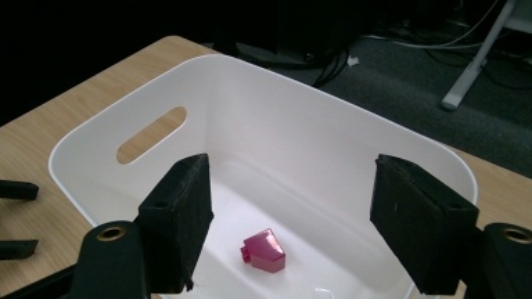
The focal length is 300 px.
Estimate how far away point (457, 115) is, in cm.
139.7
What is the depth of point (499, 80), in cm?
154.2
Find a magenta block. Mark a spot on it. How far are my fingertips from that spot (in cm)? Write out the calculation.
Where the fingertips would meet: at (290, 183), depth: about 11.2 cm
Magenta block: at (262, 251), depth: about 27.6 cm
Forward = object depth - fingertip depth = 27.6 - 11.2 = 16.4 cm
Right of the fingertips: about -1.3 cm
Down from the fingertips: about 7.2 cm
Distance = sqrt(forward^2 + right^2 + down^2) = sqrt(16.4^2 + (-1.3)^2 + 7.2^2) = 18.0 cm
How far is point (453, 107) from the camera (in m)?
1.39
